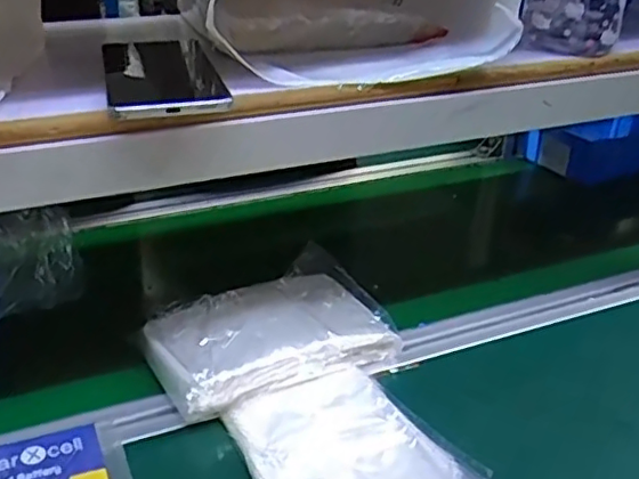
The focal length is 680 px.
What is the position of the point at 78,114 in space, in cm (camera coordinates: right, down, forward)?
(-14.3, -7.4, 40.1)

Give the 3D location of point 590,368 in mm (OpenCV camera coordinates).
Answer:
(227, 108, 571)

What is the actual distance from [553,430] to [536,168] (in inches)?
19.93

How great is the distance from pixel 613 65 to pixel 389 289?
0.394 metres

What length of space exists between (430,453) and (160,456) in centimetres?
18.9

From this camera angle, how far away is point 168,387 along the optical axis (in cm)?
51.4

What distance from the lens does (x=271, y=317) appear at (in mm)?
550

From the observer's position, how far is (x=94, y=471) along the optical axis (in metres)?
0.327

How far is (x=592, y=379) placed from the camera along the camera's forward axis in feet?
1.832

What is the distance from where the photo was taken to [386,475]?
17.75 inches

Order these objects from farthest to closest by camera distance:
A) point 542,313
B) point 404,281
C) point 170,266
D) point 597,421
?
point 404,281, point 170,266, point 542,313, point 597,421

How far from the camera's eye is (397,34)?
0.563m

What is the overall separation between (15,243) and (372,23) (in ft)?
1.059

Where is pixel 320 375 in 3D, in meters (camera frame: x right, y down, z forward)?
(0.000, 0.108, 0.536)

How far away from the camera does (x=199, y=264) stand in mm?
734

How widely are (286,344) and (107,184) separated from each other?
18.5 centimetres

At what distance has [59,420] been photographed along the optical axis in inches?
20.03

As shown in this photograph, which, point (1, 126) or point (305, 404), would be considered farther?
point (305, 404)

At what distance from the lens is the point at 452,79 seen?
1.651ft

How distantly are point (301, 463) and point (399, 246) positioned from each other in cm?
43.0

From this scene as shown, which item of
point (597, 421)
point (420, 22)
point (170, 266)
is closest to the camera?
point (597, 421)

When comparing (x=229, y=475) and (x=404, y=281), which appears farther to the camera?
(x=404, y=281)

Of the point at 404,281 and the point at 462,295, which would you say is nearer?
the point at 462,295
